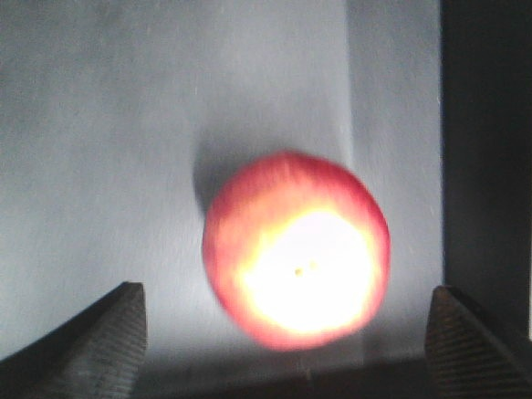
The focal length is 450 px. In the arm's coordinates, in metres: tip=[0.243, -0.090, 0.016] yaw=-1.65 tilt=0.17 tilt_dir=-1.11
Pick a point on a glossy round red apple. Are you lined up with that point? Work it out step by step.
Glossy round red apple: pixel (297, 251)
Going straight down, the gripper lands at: (277, 257)
Offset right in the picture ≈ 0.007 m
Offset up in the picture ≈ 0.002 m
Picture right, in the arm's axes = (cos(yaw), sin(yaw)) = (cos(-1.65), sin(-1.65)) = (-0.079, -0.997)
Picture up, in the arm's axes = (-sin(yaw), cos(yaw)) = (0.997, -0.079)
Move = offset right × picture right + offset up × picture up = 0.007 × (-0.079, -0.997) + 0.002 × (0.997, -0.079) = (0.001, -0.007) m
Target = tip + move = (0.243, -0.090) + (0.001, -0.007) = (0.244, -0.097) m
Length of the move = √(0.001² + (-0.007)²) = 0.007 m
Lined up (within 0.02 m)? 0.007 < 0.02, so yes
